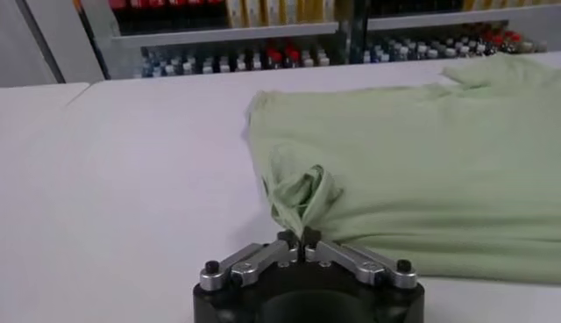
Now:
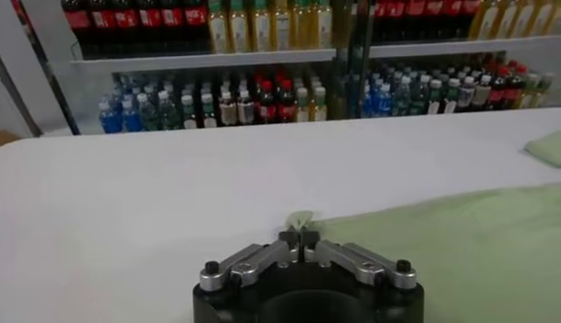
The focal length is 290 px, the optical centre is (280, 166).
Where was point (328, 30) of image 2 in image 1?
[331, 5]
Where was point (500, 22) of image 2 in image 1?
out of view
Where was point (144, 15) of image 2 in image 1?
out of view
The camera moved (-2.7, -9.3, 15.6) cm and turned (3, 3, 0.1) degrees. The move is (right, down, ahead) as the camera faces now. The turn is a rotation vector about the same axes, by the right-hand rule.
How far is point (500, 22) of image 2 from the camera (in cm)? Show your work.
Same point in image 1: out of view, so can't triangulate
Depth ≈ 105.8 cm
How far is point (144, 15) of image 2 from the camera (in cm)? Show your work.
Same point in image 1: out of view, so can't triangulate
Depth ≈ 89.3 cm
